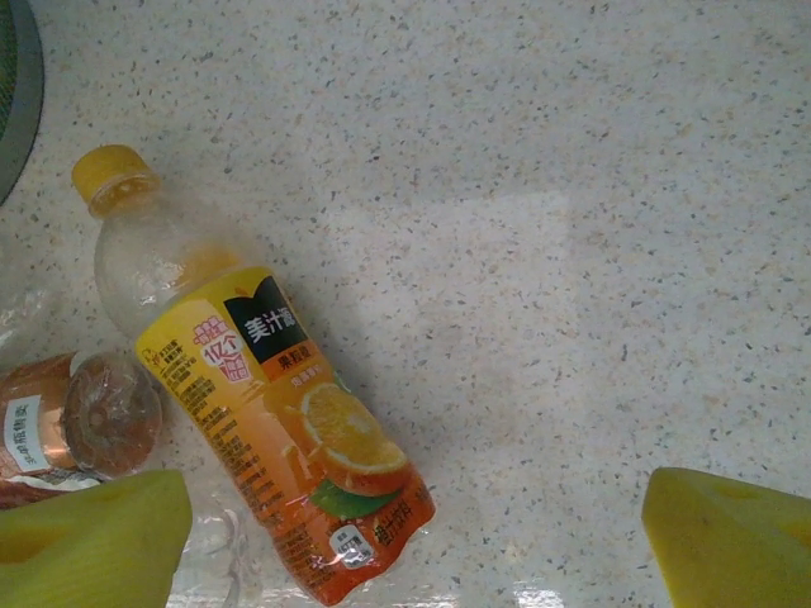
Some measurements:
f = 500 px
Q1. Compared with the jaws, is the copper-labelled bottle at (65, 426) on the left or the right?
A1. left

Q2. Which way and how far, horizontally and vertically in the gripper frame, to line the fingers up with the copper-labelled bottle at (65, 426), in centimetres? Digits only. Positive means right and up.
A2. (-12.7, -4.6)

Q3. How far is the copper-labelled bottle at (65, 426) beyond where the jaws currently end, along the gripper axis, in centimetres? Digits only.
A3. 7.3

